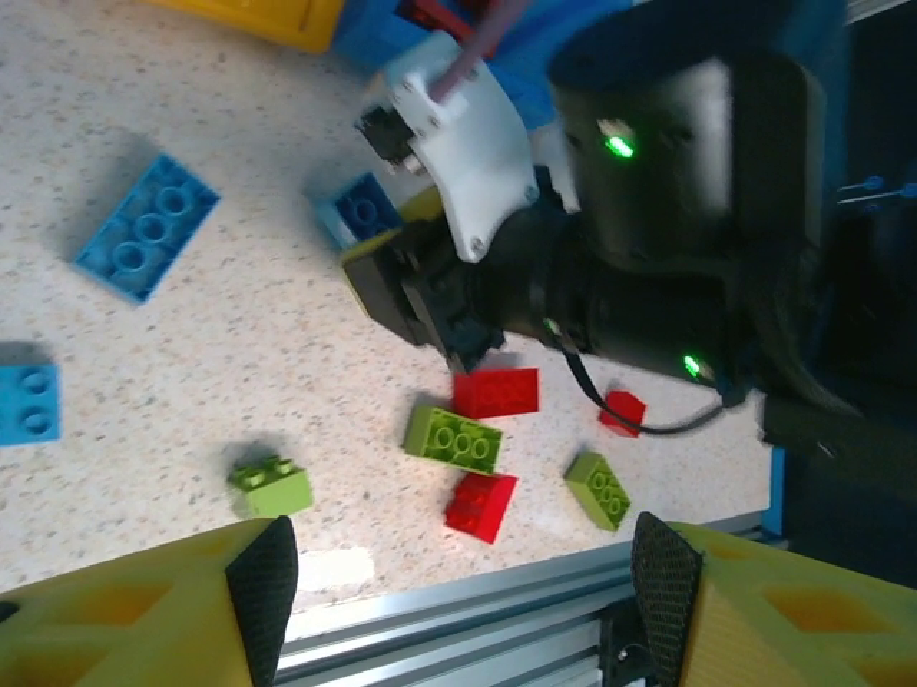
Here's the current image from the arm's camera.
Given the blue brick at (166, 206) and the lime green studded plastic brick at (466, 444), the closer one to the gripper is the blue brick.
The lateral offset of the red plastic block at (476, 511) from the gripper fingertips is 0.7 cm right.
The camera sees the red plastic block at (476, 511) at a depth of 36.1 cm.
